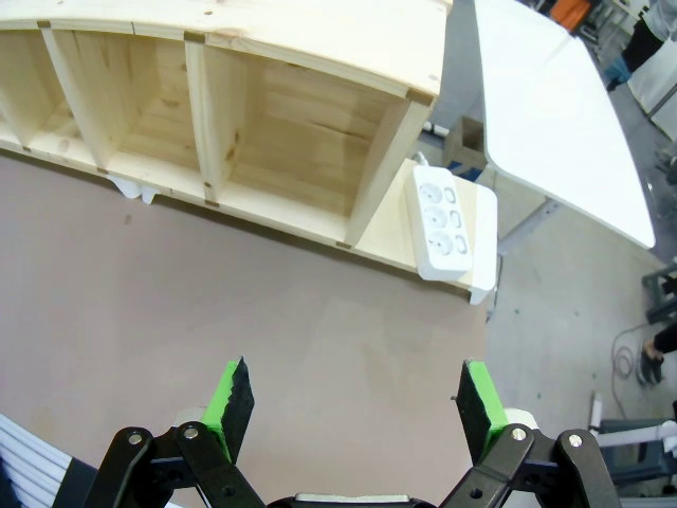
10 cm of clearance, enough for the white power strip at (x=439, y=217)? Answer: Yes
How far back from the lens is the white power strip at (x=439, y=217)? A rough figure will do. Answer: 54 cm
